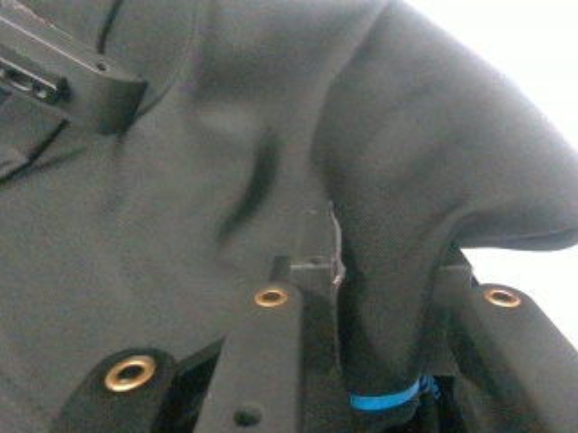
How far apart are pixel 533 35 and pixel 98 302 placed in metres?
0.20

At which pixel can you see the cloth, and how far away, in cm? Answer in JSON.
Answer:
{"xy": [167, 224], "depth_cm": 13.7}

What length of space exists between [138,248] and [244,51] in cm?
8.5

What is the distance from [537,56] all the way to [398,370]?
14.7 centimetres

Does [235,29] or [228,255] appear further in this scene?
[235,29]

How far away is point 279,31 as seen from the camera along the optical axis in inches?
5.95

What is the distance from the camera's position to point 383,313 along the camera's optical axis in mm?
88

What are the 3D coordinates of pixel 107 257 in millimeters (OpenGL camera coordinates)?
(-62, -14, -140)

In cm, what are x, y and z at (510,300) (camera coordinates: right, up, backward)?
(3.9, -1.5, -6.6)

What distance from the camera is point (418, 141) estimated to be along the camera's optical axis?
103 millimetres

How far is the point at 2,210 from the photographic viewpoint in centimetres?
16.8

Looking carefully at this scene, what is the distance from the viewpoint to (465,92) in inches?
4.08

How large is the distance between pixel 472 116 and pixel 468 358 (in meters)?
0.06

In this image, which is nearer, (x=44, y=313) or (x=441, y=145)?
(x=441, y=145)

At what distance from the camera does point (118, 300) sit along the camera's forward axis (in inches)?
5.09

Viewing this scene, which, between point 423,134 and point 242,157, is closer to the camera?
point 423,134

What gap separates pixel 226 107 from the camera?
0.511ft

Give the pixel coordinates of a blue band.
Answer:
[385,397]

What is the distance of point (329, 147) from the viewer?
0.414 feet
